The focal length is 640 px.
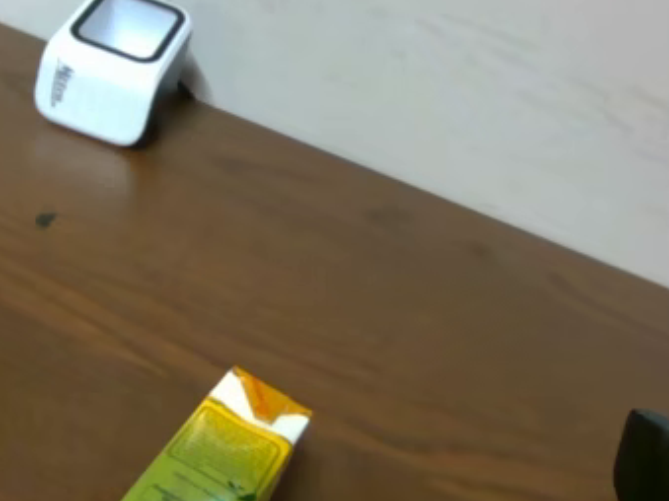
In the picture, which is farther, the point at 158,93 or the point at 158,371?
the point at 158,93

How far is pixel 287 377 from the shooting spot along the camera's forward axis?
1.144 ft

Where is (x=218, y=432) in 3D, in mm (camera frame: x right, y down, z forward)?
(-43, 66, 230)

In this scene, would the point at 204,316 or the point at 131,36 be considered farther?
the point at 131,36

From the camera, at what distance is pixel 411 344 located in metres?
0.41

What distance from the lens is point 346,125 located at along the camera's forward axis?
0.60 metres

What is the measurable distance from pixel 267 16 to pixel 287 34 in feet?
0.07

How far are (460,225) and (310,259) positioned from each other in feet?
0.62

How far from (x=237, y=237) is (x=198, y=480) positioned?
0.25m

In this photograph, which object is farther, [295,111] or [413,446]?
[295,111]

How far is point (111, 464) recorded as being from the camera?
10.44 inches

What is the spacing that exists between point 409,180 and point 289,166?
0.12m

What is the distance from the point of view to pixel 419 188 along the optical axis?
621 millimetres

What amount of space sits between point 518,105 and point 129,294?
377mm

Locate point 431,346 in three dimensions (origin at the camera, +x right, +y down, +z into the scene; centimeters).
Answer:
(6.1, 6.1, 42.0)

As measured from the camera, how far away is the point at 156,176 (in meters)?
0.47

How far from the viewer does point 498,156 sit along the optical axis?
591 mm

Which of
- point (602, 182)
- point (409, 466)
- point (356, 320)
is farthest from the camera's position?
point (602, 182)

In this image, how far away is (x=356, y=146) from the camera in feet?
1.99

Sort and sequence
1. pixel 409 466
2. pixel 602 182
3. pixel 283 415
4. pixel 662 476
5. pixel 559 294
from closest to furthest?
pixel 662 476 → pixel 283 415 → pixel 409 466 → pixel 559 294 → pixel 602 182

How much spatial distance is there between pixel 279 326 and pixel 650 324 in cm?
34.9

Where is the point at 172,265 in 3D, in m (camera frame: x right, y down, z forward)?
(-0.101, 0.009, 0.391)

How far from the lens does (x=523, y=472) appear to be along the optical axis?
0.36 metres
